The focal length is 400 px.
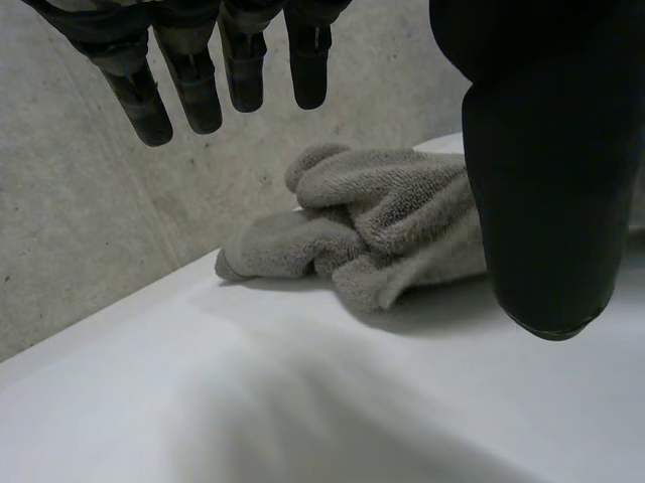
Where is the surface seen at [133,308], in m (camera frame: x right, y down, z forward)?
(-0.258, 0.086, 0.534)

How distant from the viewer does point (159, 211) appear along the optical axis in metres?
0.65

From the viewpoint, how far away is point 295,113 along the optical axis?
775 millimetres

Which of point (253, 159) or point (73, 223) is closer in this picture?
point (73, 223)

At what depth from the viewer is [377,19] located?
876 mm

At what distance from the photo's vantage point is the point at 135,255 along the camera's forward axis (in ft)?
2.06

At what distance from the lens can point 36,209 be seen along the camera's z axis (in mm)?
554

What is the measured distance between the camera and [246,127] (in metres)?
0.72

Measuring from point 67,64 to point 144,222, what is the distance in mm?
249

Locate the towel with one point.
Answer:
(373, 225)

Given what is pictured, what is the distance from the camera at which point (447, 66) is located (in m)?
1.01

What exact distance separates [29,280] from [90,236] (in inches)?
3.81

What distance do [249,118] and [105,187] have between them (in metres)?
0.27

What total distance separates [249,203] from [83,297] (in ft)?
1.01

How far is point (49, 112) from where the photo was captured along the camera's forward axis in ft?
1.83

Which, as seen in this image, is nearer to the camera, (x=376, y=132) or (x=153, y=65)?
(x=153, y=65)

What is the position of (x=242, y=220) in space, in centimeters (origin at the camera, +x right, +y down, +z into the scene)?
(-14.9, -4.4, 72.6)

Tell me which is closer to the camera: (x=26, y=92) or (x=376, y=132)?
(x=26, y=92)
